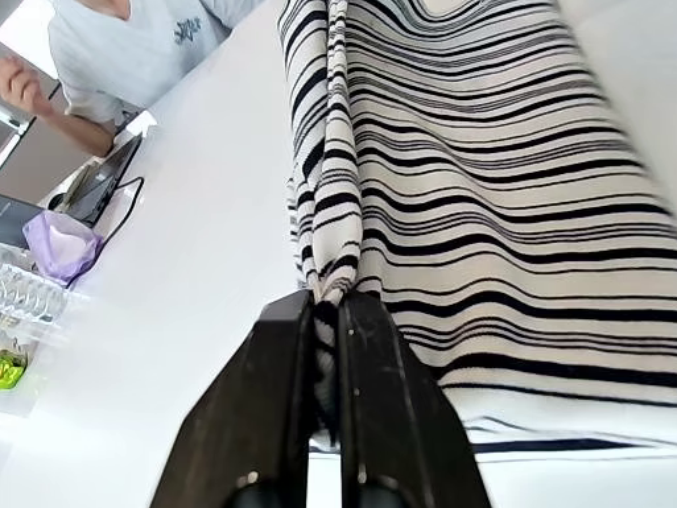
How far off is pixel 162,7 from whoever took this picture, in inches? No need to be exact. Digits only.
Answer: 34
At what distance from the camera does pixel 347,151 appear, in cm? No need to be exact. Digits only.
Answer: 11
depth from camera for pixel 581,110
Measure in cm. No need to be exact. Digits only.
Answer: 18
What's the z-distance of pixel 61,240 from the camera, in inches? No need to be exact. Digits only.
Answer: 24
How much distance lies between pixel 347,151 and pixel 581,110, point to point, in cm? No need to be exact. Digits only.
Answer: 13
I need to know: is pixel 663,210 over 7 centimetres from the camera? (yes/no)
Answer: Yes
